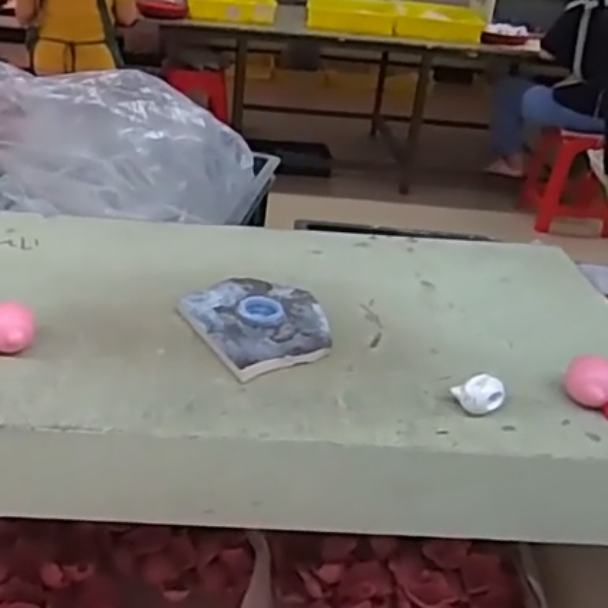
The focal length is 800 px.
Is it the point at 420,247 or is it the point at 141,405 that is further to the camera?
the point at 420,247

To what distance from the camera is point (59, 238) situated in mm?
611

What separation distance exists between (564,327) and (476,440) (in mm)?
171

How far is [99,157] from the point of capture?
1.05 meters

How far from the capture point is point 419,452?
1.423ft

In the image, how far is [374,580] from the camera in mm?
664

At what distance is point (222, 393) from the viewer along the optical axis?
0.45 metres

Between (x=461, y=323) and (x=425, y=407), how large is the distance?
0.12 m

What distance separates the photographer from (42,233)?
617 mm

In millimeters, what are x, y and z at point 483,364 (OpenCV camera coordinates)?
(109, 37, 508)

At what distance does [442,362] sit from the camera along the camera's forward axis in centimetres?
50.9

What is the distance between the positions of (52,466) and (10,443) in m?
0.03

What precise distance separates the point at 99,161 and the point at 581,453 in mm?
781

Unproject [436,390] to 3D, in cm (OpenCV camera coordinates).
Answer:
(7.5, 5.0, 47.5)

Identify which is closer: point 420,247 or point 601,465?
point 601,465

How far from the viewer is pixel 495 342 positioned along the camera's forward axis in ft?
1.78

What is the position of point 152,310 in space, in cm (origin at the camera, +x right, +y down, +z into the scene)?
(-10.1, 0.4, 52.2)

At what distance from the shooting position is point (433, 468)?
0.44 metres

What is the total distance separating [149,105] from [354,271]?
1.792 feet

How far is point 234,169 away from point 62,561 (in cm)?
64.2
